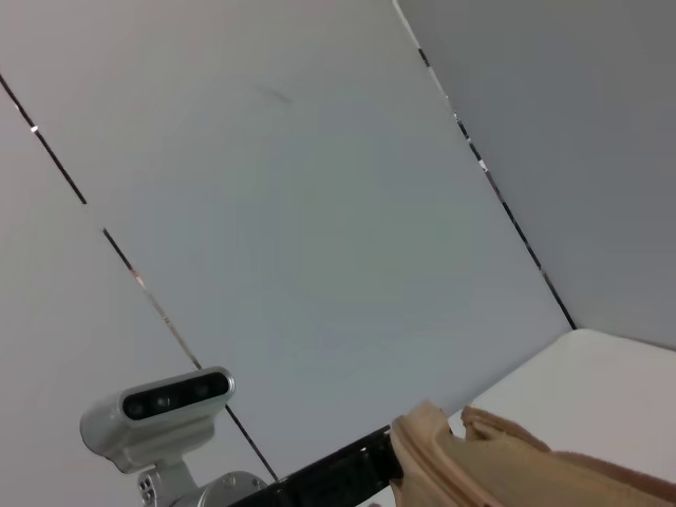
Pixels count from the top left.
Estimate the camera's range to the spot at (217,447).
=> ~72.4 centimetres
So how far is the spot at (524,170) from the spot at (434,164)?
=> ~10.9 centimetres
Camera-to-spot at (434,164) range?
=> ~75.2 centimetres
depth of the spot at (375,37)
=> ~72.8 centimetres
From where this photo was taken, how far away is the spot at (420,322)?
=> ~75.9 centimetres
